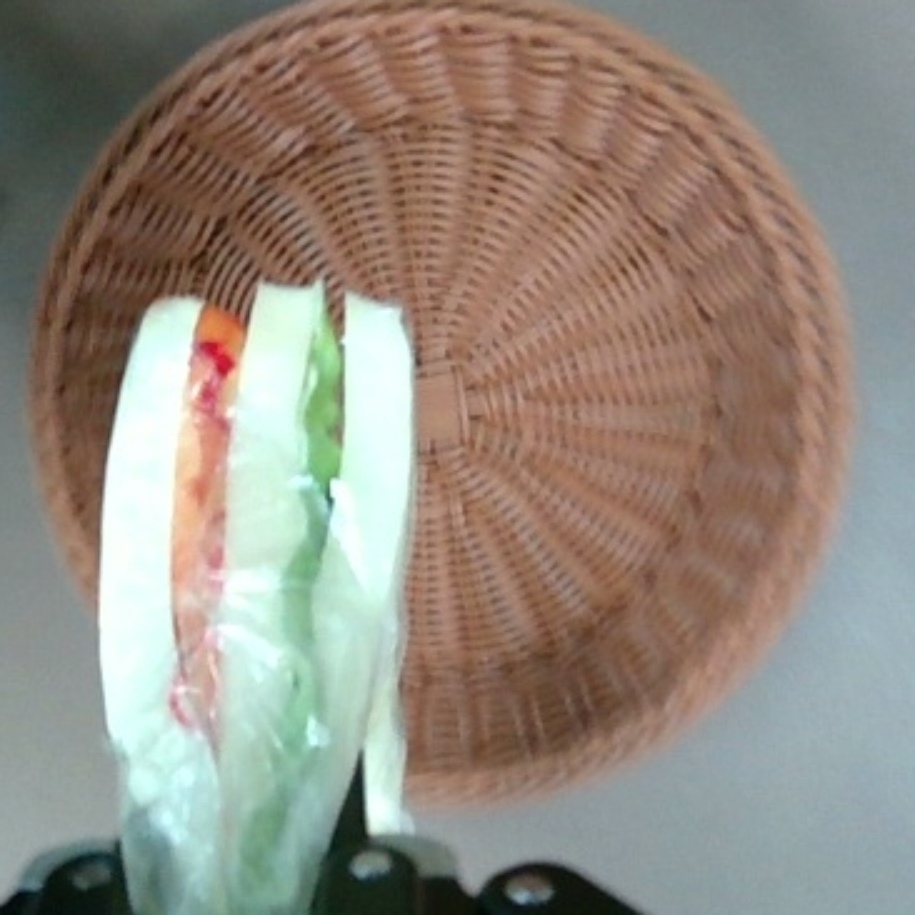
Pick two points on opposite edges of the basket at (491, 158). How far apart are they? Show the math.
Real size ≈ 28.5 cm
Opposite edges: (106, 152), (800, 589)
Size in the image = sqrt((800 - 106)^2 + (589 - 152)^2) = 820 px
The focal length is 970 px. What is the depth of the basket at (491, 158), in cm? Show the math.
Depth = focal length * real size / size in the image = 970 * 28.5 / 820 = 33.7 cm
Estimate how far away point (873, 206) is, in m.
0.355
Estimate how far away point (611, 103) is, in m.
0.323
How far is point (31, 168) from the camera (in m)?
0.401
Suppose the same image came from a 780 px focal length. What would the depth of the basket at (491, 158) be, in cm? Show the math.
Depth = focal length * real size / size in the image = 780 * 28.5 / 820 = 27.1 cm
